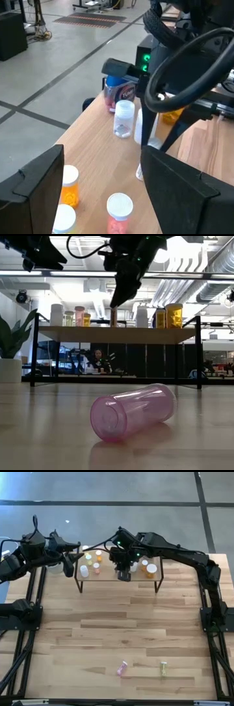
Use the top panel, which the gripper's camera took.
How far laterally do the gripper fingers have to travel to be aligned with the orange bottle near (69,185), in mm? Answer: left 30 millimeters
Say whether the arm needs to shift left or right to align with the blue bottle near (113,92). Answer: right
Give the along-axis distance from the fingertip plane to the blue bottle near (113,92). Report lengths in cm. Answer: about 29.9 centimeters
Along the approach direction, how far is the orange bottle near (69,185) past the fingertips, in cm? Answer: about 10.2 centimeters
